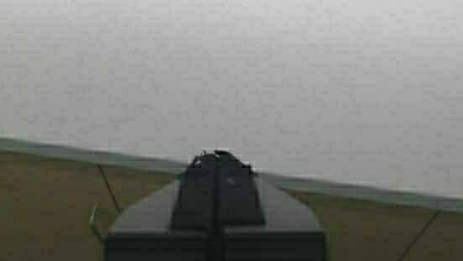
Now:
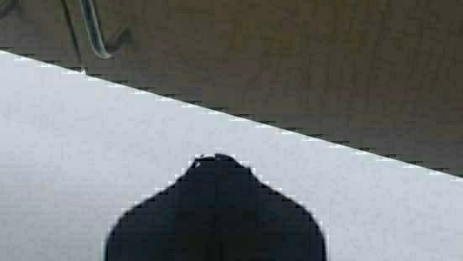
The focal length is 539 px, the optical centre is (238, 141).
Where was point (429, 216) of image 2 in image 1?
out of view
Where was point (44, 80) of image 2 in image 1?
out of view
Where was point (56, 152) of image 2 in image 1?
out of view
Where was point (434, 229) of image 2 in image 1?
out of view
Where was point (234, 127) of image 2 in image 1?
out of view
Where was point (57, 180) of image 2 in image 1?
out of view
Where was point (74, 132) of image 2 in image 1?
out of view
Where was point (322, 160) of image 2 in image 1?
out of view
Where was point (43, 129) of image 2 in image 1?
out of view
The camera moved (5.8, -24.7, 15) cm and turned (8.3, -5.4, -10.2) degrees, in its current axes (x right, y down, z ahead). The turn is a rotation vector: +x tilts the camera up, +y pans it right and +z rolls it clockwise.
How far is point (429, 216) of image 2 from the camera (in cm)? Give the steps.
Same point in image 1: out of view, so can't triangulate
Depth by eye ≈ 60.6 cm
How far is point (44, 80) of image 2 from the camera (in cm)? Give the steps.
Same point in image 1: out of view, so can't triangulate
Depth by eye ≈ 72.3 cm
